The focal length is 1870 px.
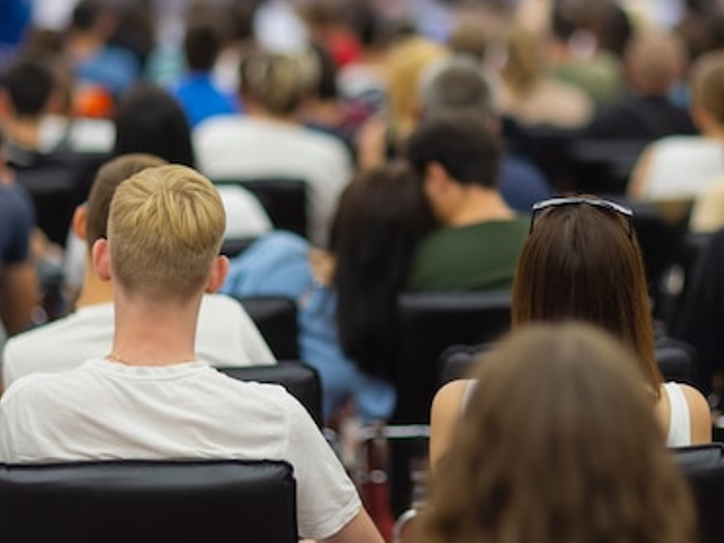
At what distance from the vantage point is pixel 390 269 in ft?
14.7

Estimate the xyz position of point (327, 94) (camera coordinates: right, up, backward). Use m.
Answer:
(-0.16, 0.84, -8.92)

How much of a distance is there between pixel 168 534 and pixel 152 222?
49 cm

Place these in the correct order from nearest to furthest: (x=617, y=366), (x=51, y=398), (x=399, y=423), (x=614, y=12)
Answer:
(x=617, y=366) < (x=51, y=398) < (x=399, y=423) < (x=614, y=12)

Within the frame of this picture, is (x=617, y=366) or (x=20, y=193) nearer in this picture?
(x=617, y=366)

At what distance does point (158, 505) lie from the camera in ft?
8.05

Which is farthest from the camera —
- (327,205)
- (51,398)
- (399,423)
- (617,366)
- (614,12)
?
(614,12)

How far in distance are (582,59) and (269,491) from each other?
975 cm

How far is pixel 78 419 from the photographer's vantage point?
2.66 meters

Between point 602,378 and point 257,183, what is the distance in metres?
4.54

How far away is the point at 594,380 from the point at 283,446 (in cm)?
112

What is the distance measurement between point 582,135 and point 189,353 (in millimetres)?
5687

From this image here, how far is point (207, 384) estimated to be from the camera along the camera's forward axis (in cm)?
267

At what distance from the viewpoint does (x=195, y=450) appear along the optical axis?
8.66 ft

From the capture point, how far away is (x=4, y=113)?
24.2ft

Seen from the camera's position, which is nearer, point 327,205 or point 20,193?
point 20,193

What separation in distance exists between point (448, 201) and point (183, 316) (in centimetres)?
196

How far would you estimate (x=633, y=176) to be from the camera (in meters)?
7.11

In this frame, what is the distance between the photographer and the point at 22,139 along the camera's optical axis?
7.08 meters

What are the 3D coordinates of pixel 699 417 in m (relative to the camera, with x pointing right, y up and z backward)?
(0.52, -0.22, -2.85)

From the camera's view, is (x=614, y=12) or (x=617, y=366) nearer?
(x=617, y=366)

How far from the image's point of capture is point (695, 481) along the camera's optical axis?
249cm

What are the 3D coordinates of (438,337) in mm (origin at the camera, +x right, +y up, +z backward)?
(169, -145, -4105)
